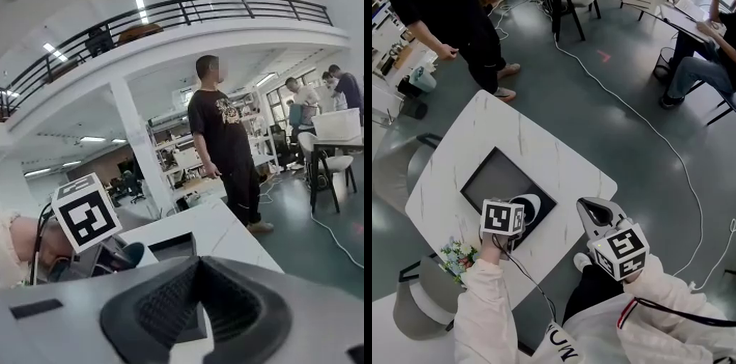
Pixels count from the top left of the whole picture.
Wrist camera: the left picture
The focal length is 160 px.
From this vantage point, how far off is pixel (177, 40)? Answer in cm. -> 193 centimetres
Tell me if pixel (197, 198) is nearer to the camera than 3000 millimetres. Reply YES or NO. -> YES
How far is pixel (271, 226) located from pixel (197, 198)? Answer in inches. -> 42 inches
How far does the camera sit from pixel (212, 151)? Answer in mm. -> 1133 millimetres
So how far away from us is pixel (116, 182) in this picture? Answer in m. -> 5.43 metres
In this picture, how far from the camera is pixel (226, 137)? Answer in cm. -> 107 centimetres
